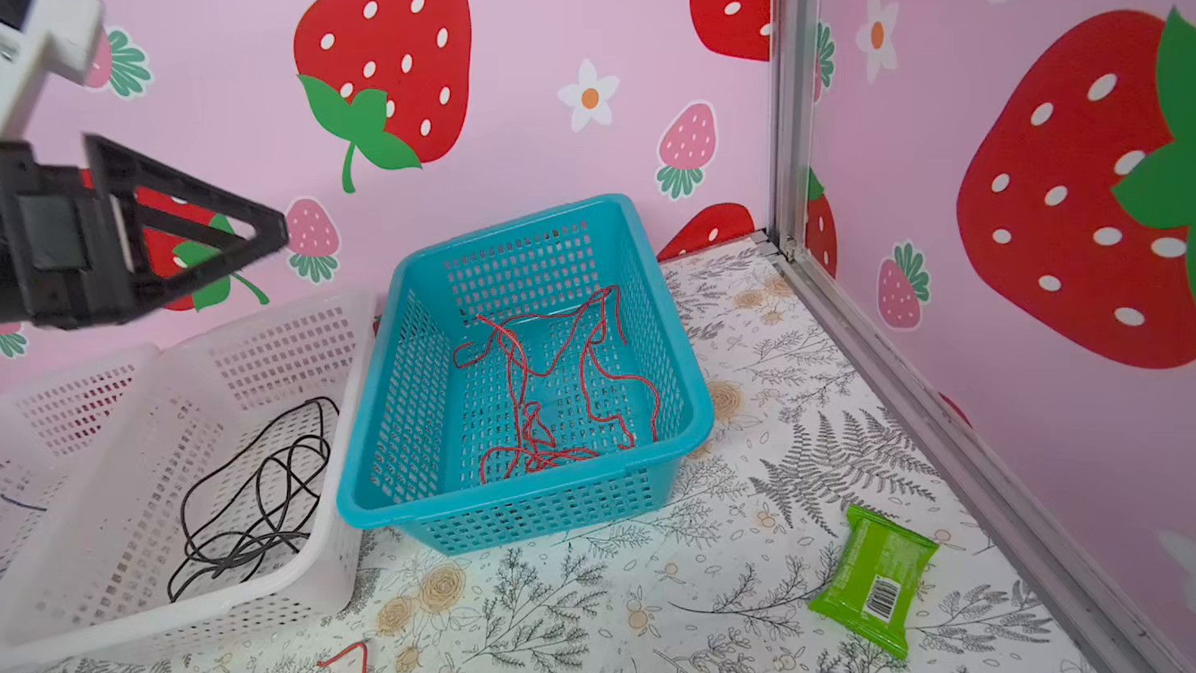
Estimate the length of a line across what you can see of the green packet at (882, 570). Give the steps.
Actual size ~ 7.5 cm
Edge pixels: (858, 635), (899, 525)
Apparent size = sqrt((899 - 858)**2 + (635 - 525)**2) = 117 px
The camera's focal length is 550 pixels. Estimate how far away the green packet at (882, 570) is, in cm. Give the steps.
Depth = focal length * actual size / apparent size = 550 * 7.5 / 117 = 35.3 cm
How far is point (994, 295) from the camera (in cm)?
38.4
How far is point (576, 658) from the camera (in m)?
0.370
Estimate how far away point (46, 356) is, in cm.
69.8
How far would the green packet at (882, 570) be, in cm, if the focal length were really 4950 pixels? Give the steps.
Depth = focal length * actual size / apparent size = 4950 * 7.5 / 117 = 317.3 cm
